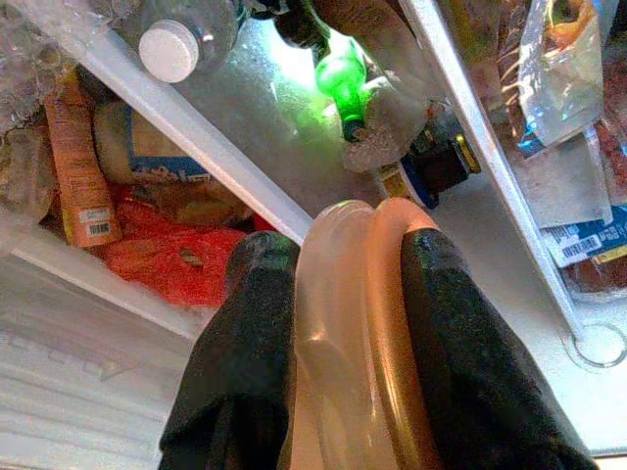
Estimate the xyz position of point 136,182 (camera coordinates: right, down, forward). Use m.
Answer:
(-0.180, -0.052, 0.401)

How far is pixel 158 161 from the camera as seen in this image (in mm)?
393

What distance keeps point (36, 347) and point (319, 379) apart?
0.63m

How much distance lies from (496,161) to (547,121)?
0.04 meters

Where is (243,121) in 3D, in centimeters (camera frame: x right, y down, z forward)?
(-5.7, -9.0, 32.0)

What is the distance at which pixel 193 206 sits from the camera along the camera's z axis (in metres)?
0.42

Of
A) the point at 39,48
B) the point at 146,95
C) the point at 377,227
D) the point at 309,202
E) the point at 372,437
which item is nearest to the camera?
the point at 372,437

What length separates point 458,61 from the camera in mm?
190

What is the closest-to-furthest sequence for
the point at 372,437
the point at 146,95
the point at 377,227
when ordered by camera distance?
the point at 372,437 → the point at 377,227 → the point at 146,95

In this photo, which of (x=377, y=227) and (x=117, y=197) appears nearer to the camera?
(x=377, y=227)

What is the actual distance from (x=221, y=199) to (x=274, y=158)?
0.377ft

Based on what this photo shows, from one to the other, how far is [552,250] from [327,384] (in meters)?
0.32

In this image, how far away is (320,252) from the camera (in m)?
0.09

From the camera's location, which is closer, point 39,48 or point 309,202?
point 39,48

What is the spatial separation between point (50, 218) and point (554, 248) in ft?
1.46

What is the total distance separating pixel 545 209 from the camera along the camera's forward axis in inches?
11.24

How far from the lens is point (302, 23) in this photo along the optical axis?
1.462ft

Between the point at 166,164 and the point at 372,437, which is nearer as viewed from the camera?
the point at 372,437

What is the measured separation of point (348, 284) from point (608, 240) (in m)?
0.33

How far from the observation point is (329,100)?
1.685ft

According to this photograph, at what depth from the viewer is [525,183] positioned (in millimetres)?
266

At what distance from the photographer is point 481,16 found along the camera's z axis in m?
0.18

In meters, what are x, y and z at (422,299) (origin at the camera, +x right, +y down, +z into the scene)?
(0.019, 0.011, 0.068)
